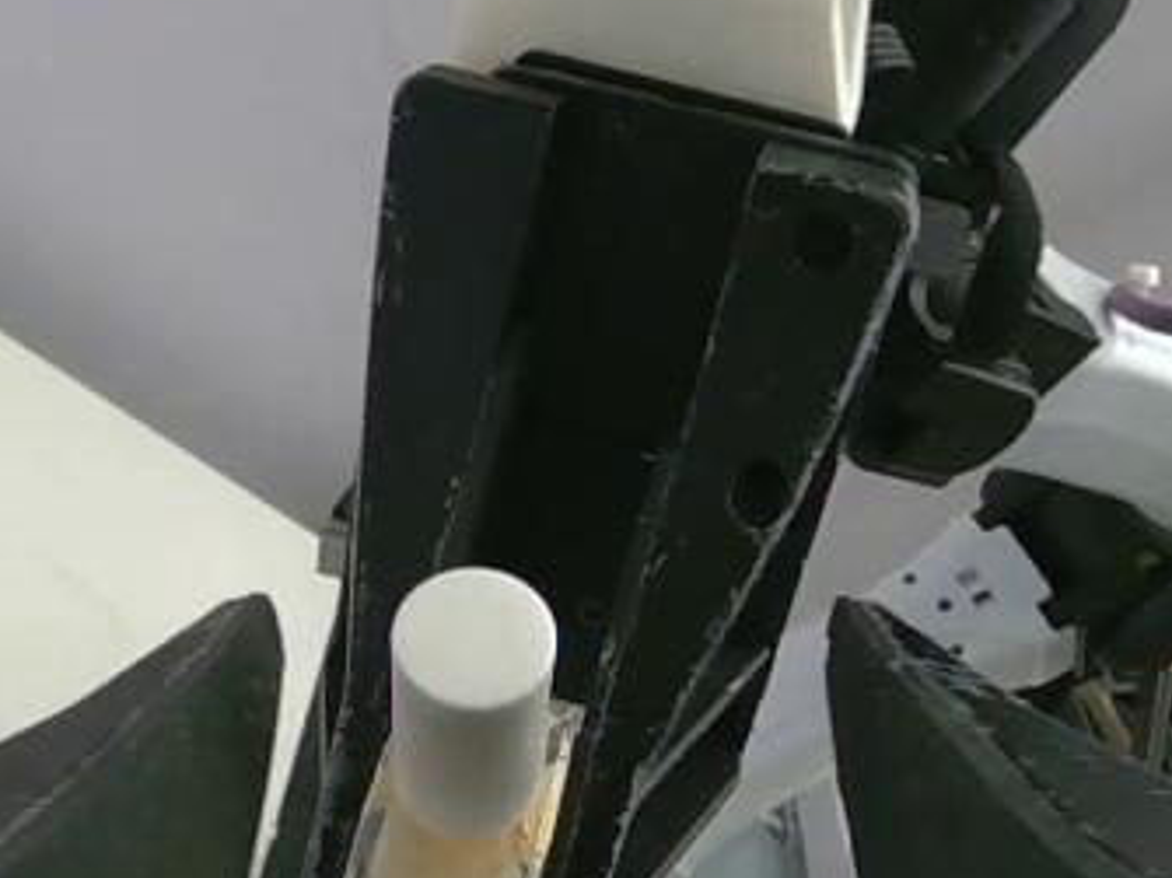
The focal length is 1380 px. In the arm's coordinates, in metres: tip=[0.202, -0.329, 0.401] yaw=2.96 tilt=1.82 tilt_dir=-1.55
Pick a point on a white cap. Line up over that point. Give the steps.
White cap: pixel (474, 631)
Going straight down, the gripper lands at: (409, 764)
Gap right in the image: about -0.013 m (as if seen from straight overhead; perspective puts the point's pixel right of the landing spot)
Gap up in the image: about -0.015 m (as if seen from straight overhead; perspective puts the point's pixel above the landing spot)
Image right, in the arm's axes = (cos(yaw), sin(yaw)) = (cos(2.96), sin(2.96)) = (-0.984, 0.181)
Image up, in the arm's axes = (-sin(yaw), cos(yaw)) = (-0.181, -0.984)
Move = gap right * image right + gap up * image up = -0.013 * (-0.984, 0.181) + (-0.015) * (-0.181, -0.984) = (0.016, 0.012) m
New position = tip + move = (0.202, -0.329) + (0.016, 0.012) = (0.218, -0.317) m
Length of the move = sqrt(0.016^2 + 0.012^2) = 0.02000 m
Lined up before the move (within 0.02 m)? 0.02000 >= 0.02, so no
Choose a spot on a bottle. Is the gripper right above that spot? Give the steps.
Bottle: pixel (467, 795)
Going straight down, the gripper lands at: (409, 764)
Gap right in the image: about -0.001 m
Gap up in the image: about -0.016 m
Image right, in the arm's axes = (cos(yaw), sin(yaw)) = (cos(2.96), sin(2.96)) = (-0.984, 0.181)
Image up, in the arm's axes = (-sin(yaw), cos(yaw)) = (-0.181, -0.984)
Move = gap right * image right + gap up * image up = -0.001 * (-0.984, 0.181) + (-0.016) * (-0.181, -0.984) = (0.004, 0.016) m
New position = tip + move = (0.202, -0.329) + (0.004, 0.016) = (0.206, -0.313) m
Length of the move = sqrt(0.004^2 + 0.016^2) = 0.016 m
Lined up (within 0.02 m)? 0.016 < 0.02, so yes
